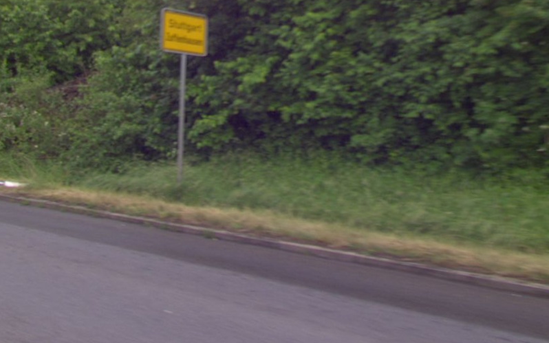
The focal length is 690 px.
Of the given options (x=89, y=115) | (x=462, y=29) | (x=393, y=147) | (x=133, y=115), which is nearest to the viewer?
(x=462, y=29)

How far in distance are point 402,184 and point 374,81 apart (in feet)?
7.36

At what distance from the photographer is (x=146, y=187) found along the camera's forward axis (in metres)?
12.0

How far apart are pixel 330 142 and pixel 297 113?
80 cm

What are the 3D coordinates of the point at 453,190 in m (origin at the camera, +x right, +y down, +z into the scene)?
(2.57, 0.24, 10.25)

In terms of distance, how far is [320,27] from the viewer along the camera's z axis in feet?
39.0

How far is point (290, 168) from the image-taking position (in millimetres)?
11960

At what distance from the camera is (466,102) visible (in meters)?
11.1

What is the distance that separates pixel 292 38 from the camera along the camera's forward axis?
13065mm

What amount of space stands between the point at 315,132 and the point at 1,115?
25.1 feet

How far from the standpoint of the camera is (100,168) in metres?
13.3

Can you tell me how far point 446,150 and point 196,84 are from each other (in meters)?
4.82

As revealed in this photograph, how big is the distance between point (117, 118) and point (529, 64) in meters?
7.67

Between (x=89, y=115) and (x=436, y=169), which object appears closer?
(x=436, y=169)

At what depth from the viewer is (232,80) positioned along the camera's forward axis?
12.6 m

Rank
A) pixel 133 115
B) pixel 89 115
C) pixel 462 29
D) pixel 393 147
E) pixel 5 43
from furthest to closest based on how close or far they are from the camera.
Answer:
pixel 5 43 → pixel 89 115 → pixel 133 115 → pixel 393 147 → pixel 462 29

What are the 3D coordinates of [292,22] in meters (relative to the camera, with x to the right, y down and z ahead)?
(0.31, -2.65, 12.38)

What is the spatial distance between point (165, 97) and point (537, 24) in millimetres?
7570

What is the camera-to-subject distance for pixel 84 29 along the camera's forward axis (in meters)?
21.8

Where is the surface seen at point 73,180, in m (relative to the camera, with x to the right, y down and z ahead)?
(-3.99, 0.18, 13.46)

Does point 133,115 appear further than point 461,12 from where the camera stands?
Yes

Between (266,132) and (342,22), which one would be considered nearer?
(342,22)

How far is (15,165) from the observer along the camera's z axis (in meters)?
14.7
